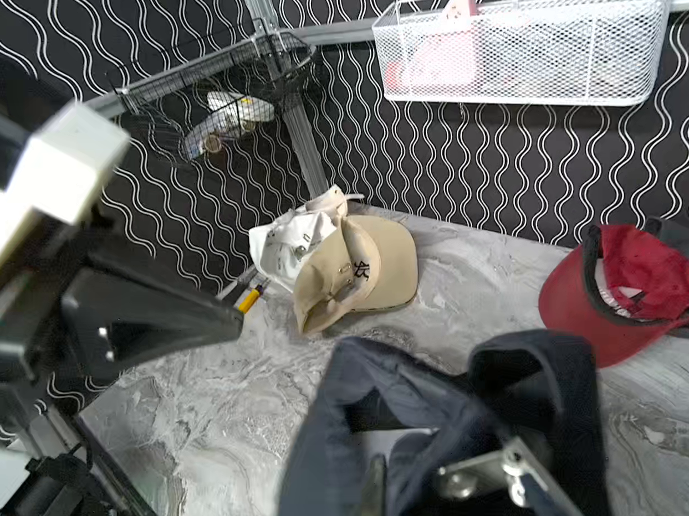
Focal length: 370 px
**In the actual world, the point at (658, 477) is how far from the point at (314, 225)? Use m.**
0.688 metres

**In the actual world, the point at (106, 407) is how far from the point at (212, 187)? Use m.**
0.448 metres

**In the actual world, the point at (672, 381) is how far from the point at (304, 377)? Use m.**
0.545 metres

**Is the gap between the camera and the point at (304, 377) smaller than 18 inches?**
No

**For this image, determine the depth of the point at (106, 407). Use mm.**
717 millimetres

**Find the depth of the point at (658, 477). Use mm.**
374 millimetres

